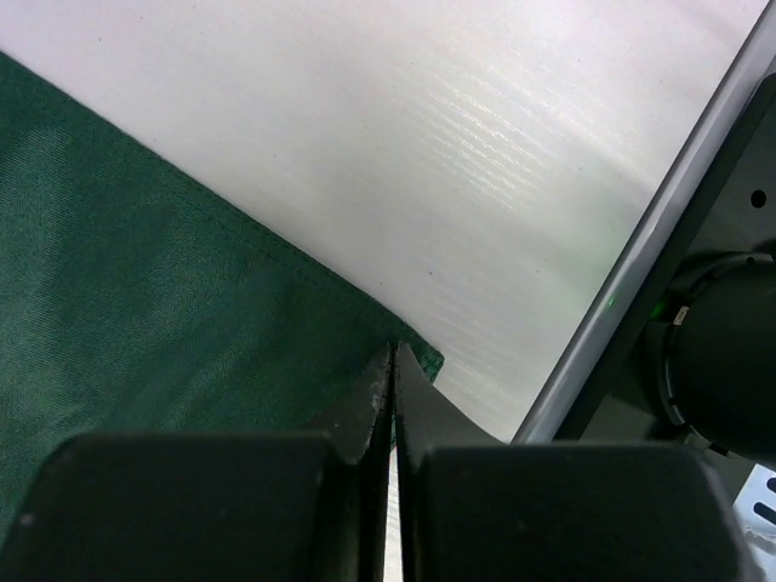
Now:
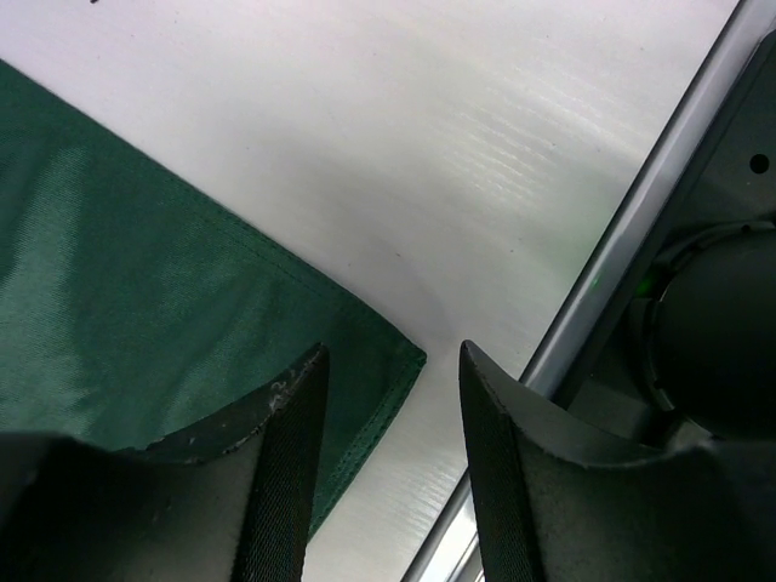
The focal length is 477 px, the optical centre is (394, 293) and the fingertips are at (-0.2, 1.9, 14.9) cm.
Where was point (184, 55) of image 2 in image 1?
[203, 44]
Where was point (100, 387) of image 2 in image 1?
[87, 403]
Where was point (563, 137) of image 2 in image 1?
[588, 161]
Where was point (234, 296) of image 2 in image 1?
[243, 300]
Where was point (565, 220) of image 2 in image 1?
[586, 242]
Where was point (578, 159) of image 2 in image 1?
[601, 183]
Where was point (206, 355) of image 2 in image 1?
[213, 364]
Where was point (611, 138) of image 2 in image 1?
[630, 165]
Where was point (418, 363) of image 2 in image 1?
[436, 366]
